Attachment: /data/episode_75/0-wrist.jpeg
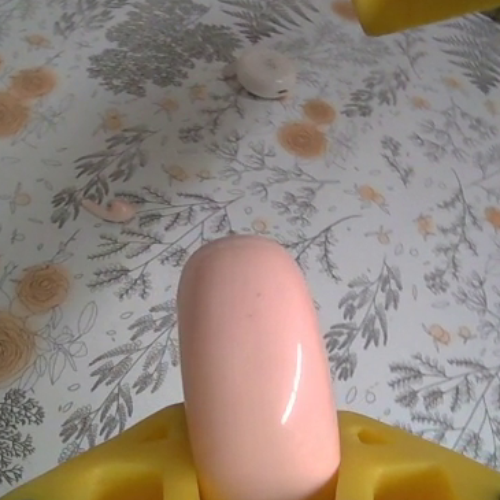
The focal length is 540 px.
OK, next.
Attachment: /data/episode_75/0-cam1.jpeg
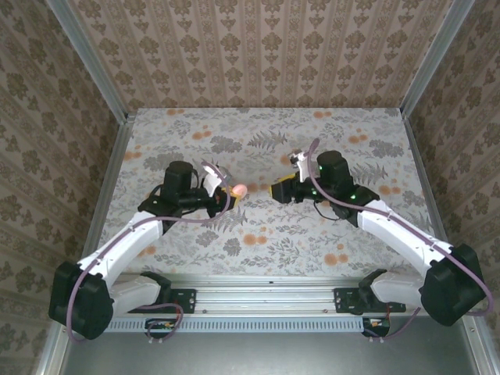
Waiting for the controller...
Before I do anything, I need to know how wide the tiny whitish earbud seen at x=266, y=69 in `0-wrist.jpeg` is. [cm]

5.5 cm.

